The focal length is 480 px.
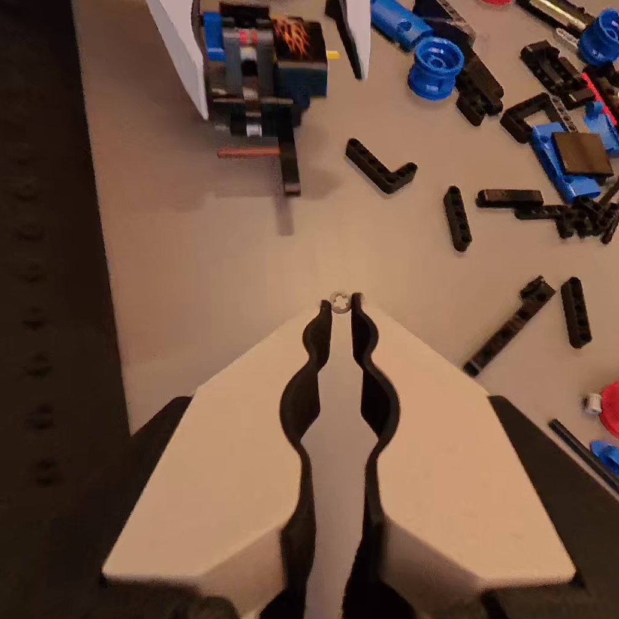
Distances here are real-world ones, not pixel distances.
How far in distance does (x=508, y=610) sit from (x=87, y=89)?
0.32 metres

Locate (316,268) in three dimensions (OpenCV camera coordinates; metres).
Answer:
(0.006, -0.019, 0.252)

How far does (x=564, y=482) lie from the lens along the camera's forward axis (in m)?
0.07

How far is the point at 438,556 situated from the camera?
62 millimetres

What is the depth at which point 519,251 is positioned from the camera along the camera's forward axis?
268 mm

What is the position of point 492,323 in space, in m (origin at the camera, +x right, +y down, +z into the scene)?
(0.097, 0.009, 0.244)

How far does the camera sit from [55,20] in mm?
296

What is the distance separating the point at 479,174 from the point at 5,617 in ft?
0.97

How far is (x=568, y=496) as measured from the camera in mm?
69

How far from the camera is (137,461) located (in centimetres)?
8.0

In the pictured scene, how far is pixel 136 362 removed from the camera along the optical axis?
22.2 cm

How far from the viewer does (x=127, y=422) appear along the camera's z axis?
0.673 ft

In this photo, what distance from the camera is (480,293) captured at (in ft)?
0.83

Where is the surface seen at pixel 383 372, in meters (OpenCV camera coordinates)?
(0.016, 0.014, 0.100)
